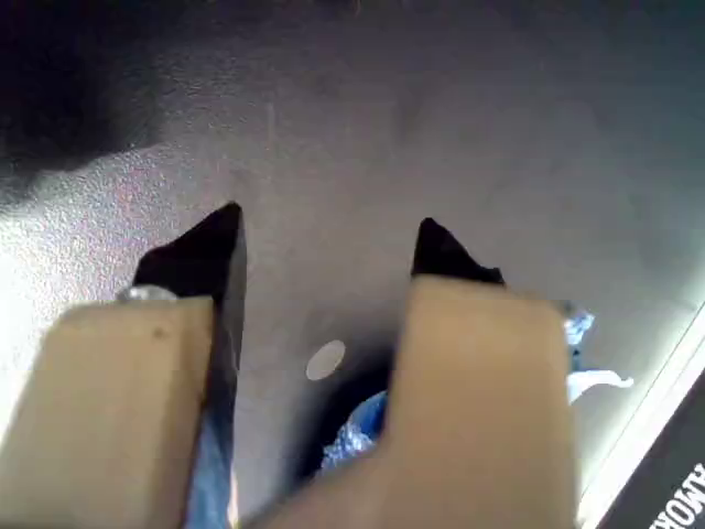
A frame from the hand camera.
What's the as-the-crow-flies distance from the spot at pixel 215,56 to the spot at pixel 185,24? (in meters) 0.007 meters.
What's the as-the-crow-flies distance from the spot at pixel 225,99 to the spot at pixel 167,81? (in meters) 0.010 meters.
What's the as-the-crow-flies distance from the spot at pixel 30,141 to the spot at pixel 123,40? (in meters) 0.019 meters.
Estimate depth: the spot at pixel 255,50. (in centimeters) 8.9 centimeters.
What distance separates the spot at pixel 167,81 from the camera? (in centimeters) 8.5 centimeters.
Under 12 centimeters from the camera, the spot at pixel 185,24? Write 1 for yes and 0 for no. 1
